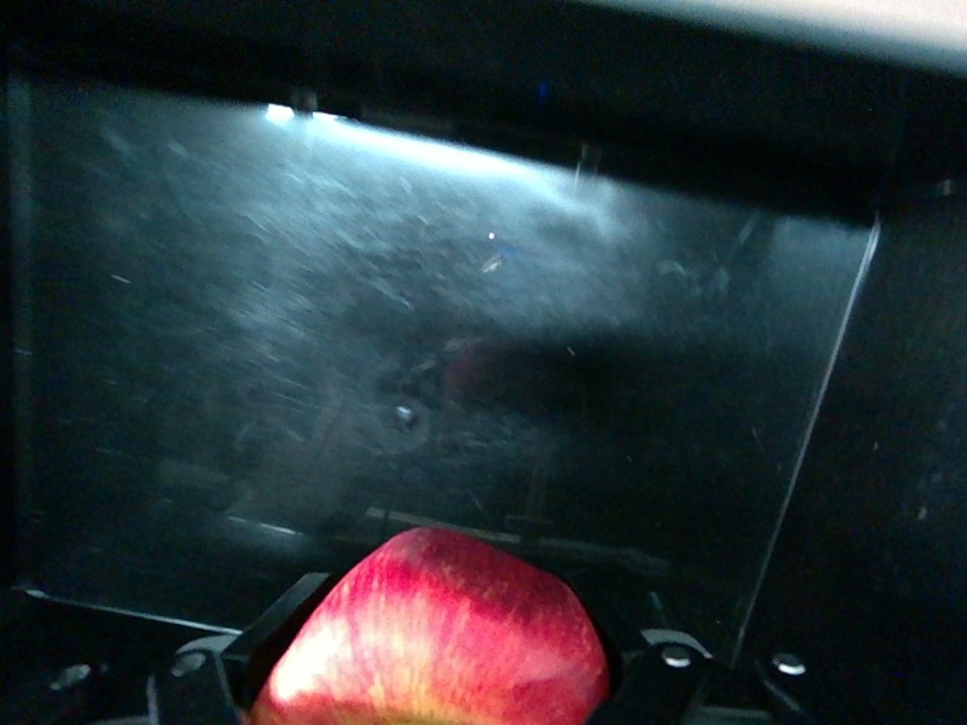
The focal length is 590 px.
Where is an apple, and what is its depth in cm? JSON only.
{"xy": [444, 630], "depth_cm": 10.1}
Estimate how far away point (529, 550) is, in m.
0.233
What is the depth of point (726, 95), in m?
0.140
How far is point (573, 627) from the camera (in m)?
0.110
